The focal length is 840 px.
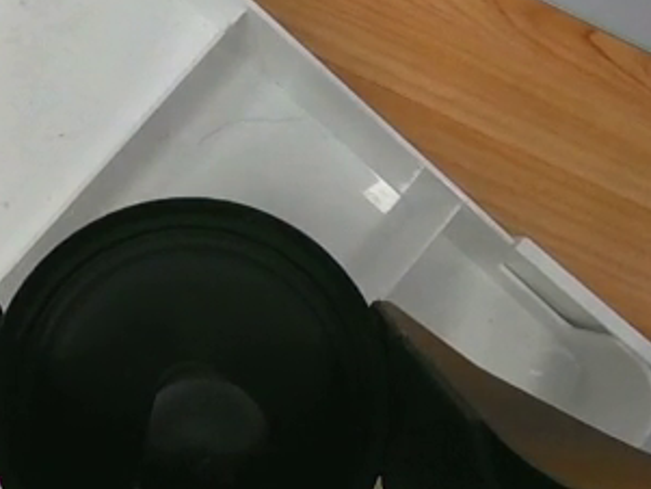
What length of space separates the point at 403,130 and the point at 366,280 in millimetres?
50

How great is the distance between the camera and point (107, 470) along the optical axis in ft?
0.394

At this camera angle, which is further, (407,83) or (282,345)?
(407,83)

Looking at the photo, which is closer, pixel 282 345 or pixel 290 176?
pixel 282 345

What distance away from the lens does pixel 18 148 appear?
0.238 metres

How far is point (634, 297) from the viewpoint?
291 millimetres

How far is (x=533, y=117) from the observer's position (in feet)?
0.927

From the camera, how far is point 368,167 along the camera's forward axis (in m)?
0.263

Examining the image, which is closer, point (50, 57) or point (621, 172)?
point (50, 57)

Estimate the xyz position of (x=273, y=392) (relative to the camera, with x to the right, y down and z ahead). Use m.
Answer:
(-0.008, 0.022, 0.125)

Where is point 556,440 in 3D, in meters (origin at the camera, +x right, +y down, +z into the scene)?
(0.023, 0.020, 0.090)

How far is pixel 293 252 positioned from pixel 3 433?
0.169ft

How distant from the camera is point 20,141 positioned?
0.781 ft

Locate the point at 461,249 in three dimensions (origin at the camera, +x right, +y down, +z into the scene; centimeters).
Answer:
(4.1, 0.1, 26.9)

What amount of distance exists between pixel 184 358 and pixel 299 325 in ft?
0.059

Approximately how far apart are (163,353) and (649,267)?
0.703ft

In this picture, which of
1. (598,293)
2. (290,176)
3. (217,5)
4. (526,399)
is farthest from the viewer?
(598,293)

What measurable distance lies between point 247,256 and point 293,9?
15.5 centimetres

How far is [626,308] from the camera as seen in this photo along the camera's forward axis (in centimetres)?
29.0

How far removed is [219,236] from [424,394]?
39 millimetres

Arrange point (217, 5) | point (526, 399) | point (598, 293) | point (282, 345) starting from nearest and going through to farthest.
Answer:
point (526, 399) < point (282, 345) < point (217, 5) < point (598, 293)

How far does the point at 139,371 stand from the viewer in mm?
121

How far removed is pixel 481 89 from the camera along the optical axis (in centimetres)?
27.8
